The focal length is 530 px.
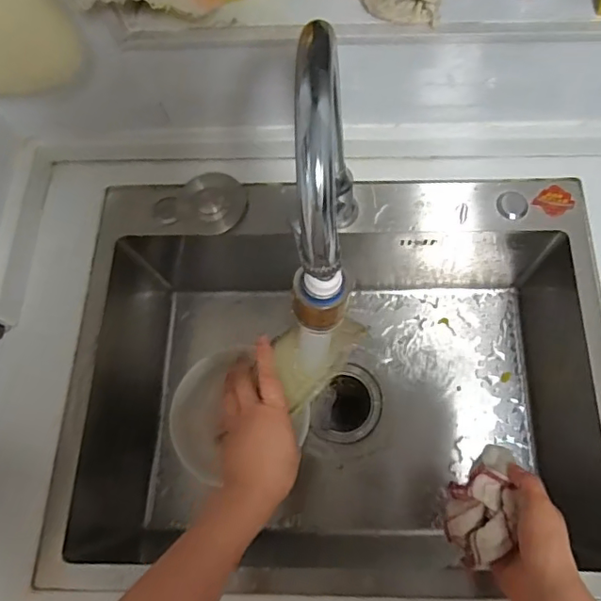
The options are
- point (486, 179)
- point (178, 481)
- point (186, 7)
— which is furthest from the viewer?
point (178, 481)

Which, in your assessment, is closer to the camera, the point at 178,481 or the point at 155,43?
the point at 155,43

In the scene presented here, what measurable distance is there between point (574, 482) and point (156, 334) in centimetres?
56.9

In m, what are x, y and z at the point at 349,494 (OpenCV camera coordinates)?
(0.094, 0.365, 1.044)

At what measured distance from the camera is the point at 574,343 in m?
0.602

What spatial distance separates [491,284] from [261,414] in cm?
43.9

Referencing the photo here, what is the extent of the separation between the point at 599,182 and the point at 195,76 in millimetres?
493

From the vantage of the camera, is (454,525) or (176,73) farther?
(176,73)

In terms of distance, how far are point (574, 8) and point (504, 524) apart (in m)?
0.486

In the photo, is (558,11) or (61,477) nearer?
(558,11)

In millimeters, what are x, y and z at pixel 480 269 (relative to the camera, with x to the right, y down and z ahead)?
(256, -44, 741)

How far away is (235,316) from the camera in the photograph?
0.845 metres

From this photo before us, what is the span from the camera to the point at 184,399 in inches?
28.61

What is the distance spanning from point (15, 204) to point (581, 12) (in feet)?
2.157

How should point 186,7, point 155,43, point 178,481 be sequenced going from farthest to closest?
point 178,481 > point 155,43 > point 186,7

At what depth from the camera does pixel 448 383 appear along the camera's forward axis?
0.769 m

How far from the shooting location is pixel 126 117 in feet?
2.116

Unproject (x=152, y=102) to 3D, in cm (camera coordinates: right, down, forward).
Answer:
(-17.2, -23.0, 61.2)

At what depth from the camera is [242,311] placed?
0.847m

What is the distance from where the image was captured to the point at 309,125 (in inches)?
11.63

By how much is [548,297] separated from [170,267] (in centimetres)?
55.1

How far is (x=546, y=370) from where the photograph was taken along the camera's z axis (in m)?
0.693

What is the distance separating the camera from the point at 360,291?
80.6 centimetres
